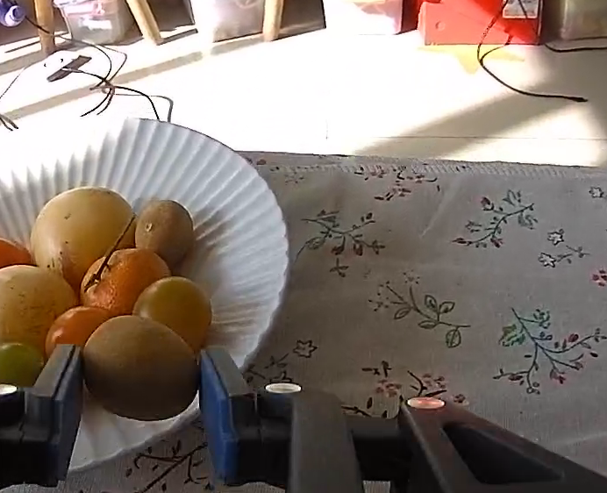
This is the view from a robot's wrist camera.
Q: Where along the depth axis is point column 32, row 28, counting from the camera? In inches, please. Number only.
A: 48.1
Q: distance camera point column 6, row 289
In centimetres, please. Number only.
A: 22.5
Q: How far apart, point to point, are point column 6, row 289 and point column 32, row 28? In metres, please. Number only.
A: 1.188
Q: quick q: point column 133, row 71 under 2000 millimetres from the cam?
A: Yes.
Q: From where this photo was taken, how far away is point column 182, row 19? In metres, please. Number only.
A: 1.183
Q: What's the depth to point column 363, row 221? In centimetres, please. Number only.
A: 30.4
